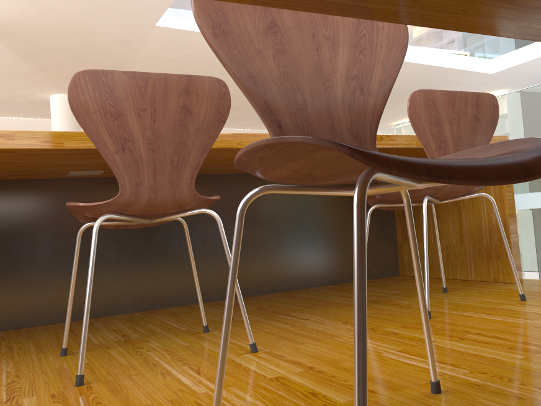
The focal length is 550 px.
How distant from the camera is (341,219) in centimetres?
272

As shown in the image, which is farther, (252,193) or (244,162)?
(252,193)

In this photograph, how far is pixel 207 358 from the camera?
1.35 m

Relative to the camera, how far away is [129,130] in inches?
50.7

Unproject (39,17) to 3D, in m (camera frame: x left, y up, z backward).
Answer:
(2.45, 1.97, -5.88)

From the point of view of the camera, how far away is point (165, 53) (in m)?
7.27

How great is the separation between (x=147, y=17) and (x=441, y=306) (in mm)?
5352

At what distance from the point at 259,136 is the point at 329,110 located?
0.91 meters

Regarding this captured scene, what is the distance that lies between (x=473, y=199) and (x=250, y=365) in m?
1.51

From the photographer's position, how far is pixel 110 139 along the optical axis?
1277 mm

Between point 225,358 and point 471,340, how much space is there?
0.77m

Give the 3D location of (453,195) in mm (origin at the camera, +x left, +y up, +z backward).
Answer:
(-608, 24, -1805)

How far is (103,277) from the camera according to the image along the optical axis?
222 cm

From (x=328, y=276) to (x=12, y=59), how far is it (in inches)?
235

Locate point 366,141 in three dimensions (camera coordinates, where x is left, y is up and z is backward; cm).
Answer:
(-15, 10, -87)

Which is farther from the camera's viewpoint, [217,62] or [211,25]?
[217,62]

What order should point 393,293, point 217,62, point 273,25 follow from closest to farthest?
point 273,25 → point 393,293 → point 217,62

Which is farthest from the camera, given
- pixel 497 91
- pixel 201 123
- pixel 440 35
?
pixel 440 35

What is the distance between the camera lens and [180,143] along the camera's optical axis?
4.41 feet

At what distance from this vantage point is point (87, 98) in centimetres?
125

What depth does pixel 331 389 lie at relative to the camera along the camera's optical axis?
40.0 inches

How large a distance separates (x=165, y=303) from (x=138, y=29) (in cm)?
493

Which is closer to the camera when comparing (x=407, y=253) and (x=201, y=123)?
(x=201, y=123)
